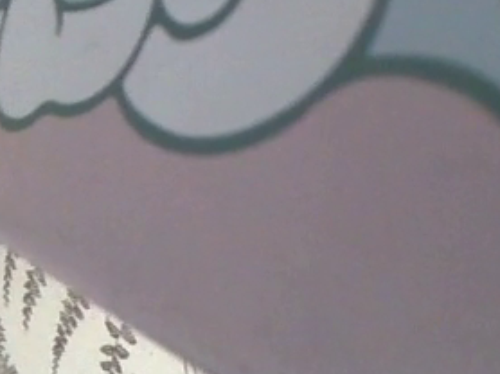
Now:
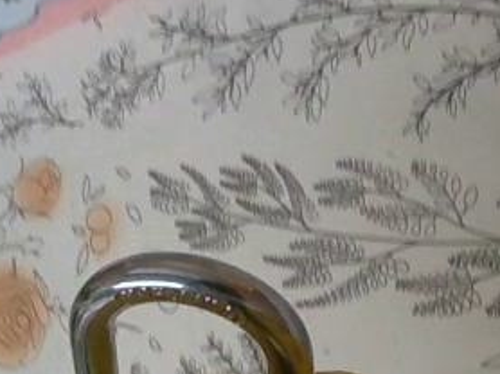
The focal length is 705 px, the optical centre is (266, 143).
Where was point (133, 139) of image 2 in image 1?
out of view
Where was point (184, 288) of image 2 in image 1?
moved
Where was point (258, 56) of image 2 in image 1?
out of view
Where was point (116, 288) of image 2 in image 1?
moved
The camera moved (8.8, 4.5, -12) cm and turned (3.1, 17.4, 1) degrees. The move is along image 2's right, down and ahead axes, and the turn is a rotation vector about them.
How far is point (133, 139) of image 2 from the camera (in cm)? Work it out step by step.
In image 1: out of view, so can't triangulate
Estimated depth ≈ 19.8 cm
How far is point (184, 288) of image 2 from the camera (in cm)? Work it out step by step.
In image 1: it moved, so can't triangulate
Estimated depth ≈ 8.4 cm
